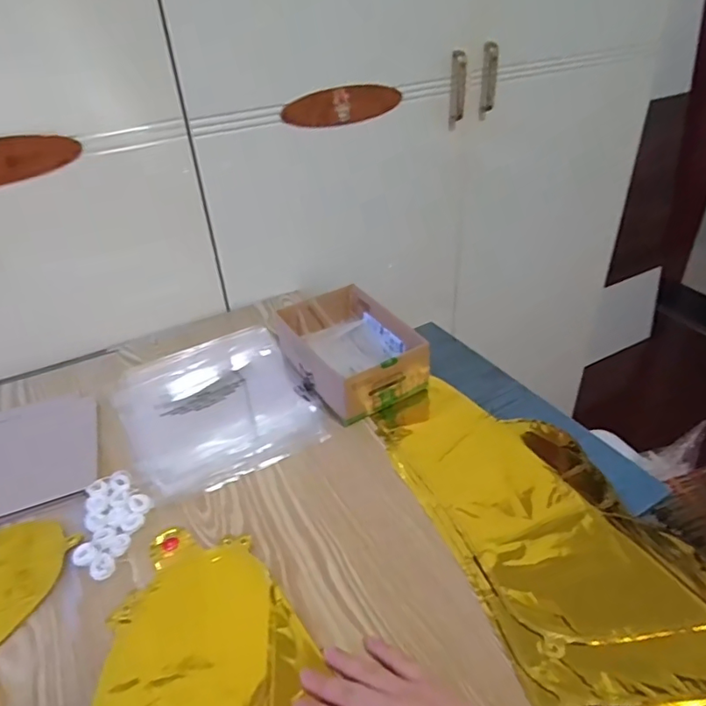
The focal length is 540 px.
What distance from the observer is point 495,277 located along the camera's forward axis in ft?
5.023

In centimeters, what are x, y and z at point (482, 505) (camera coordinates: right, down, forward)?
(12.7, 15.0, 52.6)

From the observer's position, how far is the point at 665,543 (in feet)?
1.625

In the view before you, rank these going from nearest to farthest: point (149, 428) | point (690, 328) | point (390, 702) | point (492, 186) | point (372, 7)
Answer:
point (390, 702) → point (149, 428) → point (372, 7) → point (492, 186) → point (690, 328)

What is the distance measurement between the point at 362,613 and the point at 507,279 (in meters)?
1.227

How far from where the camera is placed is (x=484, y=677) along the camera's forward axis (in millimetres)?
402

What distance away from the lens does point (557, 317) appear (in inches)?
58.29

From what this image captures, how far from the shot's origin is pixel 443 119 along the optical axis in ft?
2.940

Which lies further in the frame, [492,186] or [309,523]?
[492,186]

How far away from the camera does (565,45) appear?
3.781 ft

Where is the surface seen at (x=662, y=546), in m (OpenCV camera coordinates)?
(0.286, 0.178, 0.494)

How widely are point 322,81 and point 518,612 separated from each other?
0.845 metres

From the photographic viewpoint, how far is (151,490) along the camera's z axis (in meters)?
0.554

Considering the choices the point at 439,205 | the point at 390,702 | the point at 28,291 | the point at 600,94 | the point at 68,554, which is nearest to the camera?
the point at 390,702

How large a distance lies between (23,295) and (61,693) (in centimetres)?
49.9

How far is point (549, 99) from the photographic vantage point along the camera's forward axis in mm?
1221

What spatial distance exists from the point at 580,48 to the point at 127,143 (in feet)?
3.166

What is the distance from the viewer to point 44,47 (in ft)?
2.100

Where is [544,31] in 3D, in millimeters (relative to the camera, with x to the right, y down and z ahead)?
(419, -703, 1172)

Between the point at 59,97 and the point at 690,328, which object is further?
the point at 690,328

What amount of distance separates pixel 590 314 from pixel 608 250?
7.31 inches

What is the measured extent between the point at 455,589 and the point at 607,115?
1105 mm

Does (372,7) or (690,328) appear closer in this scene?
(372,7)
